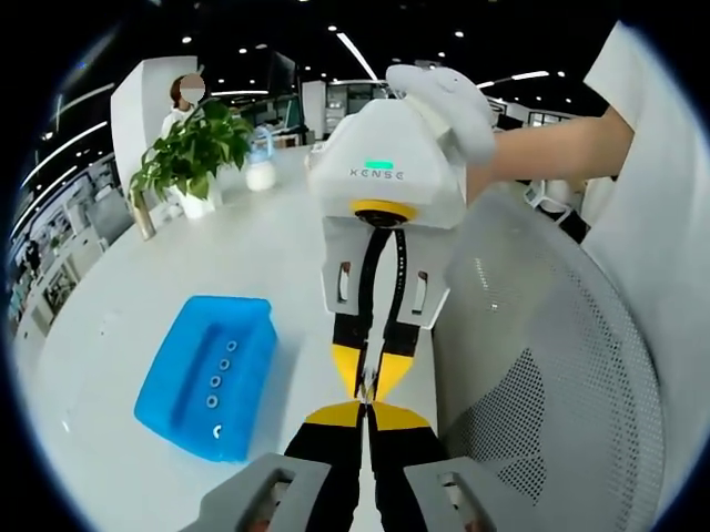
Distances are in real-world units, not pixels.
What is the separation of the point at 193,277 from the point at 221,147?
358mm

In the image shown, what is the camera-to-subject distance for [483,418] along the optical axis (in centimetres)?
18.3

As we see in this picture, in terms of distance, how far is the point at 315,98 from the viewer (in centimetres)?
401.5

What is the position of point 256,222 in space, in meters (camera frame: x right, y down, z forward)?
(-0.262, -0.155, 0.485)

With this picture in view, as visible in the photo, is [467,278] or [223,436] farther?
[467,278]

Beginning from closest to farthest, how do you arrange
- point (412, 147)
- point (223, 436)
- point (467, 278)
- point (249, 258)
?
1. point (412, 147)
2. point (223, 436)
3. point (467, 278)
4. point (249, 258)

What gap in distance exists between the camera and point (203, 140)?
38.5 centimetres

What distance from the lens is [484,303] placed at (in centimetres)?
24.9

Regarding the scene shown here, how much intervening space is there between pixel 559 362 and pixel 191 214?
85.7 cm

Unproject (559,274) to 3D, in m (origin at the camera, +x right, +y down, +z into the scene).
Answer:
(0.176, -0.013, 0.163)

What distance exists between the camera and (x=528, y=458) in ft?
0.378

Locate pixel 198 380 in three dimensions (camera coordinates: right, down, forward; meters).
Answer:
(-0.199, 0.107, 0.203)

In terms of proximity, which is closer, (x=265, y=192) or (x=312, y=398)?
(x=312, y=398)

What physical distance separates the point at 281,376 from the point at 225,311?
0.346 feet

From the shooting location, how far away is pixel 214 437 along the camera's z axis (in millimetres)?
159

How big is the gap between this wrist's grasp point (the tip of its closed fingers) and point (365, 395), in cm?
5.9

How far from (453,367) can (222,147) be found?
68.0 cm

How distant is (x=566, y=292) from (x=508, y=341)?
0.255ft

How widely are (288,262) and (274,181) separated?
0.463 metres

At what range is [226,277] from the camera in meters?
0.340

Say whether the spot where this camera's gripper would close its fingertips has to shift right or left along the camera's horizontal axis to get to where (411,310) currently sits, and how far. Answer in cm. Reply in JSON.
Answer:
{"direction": "right", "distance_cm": 2.3}

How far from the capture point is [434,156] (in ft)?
0.234

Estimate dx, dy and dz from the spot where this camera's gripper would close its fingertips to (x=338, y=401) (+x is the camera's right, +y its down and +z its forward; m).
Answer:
(-0.033, 0.051, 0.091)

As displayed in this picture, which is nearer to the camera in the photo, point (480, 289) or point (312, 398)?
point (312, 398)

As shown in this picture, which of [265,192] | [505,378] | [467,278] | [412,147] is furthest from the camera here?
[265,192]

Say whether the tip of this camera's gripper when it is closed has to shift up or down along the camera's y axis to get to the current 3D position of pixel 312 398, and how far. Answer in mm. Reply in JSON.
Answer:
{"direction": "down", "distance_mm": 50}

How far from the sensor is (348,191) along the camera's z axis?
8.0 cm
